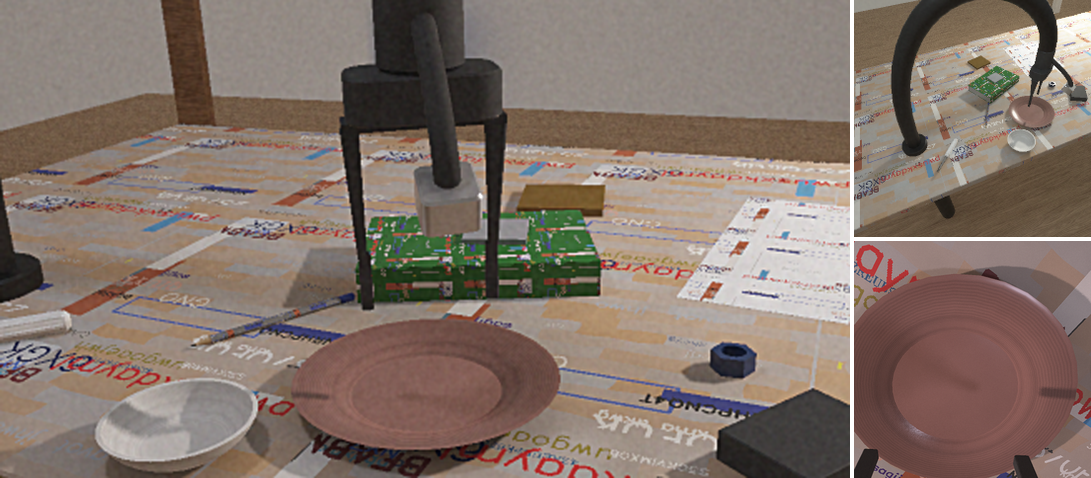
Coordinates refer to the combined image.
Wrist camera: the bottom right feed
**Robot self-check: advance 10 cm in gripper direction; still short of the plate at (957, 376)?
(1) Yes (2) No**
2

